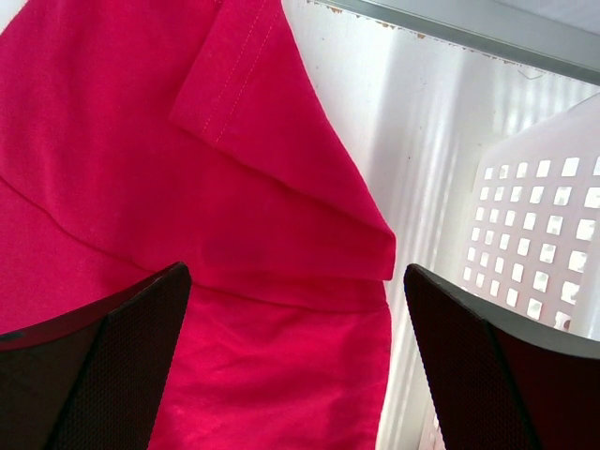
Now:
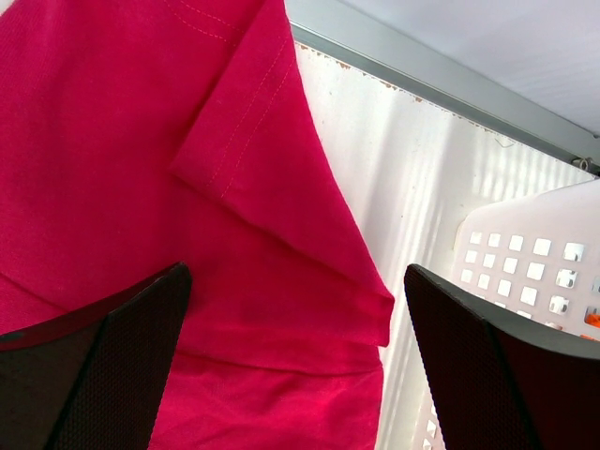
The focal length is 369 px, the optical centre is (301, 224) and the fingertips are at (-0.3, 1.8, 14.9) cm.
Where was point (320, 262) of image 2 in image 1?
[319, 202]
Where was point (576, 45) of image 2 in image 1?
out of view
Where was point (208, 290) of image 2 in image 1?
[212, 229]
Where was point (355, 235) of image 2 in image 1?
[356, 179]
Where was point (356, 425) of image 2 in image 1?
[366, 363]
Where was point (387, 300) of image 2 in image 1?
[389, 237]
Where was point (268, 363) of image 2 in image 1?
[272, 298]
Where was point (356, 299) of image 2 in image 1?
[357, 236]
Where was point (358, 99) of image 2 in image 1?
[353, 42]
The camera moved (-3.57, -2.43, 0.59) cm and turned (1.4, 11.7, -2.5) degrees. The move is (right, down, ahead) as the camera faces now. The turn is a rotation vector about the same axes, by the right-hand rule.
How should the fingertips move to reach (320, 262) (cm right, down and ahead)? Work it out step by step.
Same point in image 1: (319, 202)
Lens distortion: small
Without the rotation = (319, 202) rotated by (-1.4, -11.7, 2.5) degrees = (244, 210)
Disparity in x = 244 - 320 = -76 px
Pixels from centre = 244 - 301 = -57 px
Depth = (focal length * move right - pixels from centre * move ahead) / disparity = (369 * (-3.57) - (-57) * 0.59) / (-76) = (-1317.33 - (-33.63)) / (-76) = -1283.7 / (-76) = 16.9 cm
Right of the camera = (x - centre x) * depth / focal length = (320 - 301) * 16.9 / 369 = 0.9 cm
Down from the camera = (y - centre y) * depth / focal length = (262 - 224) * 16.9 / 369 = 1.7 cm
Offset = (right, down, depth) - fingertips = (0.9, 1.7, 16.9) - (-0.3, 1.8, 14.9) = (1.2, -0.1, 2.0) cm
Between the fingers? maybe
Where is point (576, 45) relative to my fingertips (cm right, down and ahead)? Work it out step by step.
Same point in image 1: out of view, so can't triangulate
Depth by eye ~ 18.2 cm
Right of the camera ~ 13.7 cm
Down from the camera ~ -9.0 cm
Offset = (right, down, depth) - fingertips = (13.7, -9.0, 18.2) - (-0.3, 1.8, 14.9) = (14.0, -10.8, 3.3) cm
Between the fingers? no
